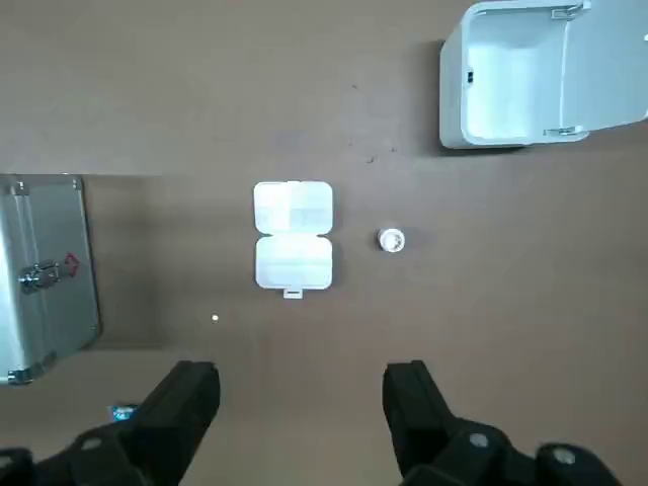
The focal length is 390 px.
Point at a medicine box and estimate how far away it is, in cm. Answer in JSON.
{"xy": [292, 238], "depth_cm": 56.5}
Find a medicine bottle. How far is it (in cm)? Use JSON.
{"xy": [392, 240], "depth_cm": 53.6}
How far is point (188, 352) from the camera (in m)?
0.616
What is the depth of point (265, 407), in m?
0.630
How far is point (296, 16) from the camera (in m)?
0.524
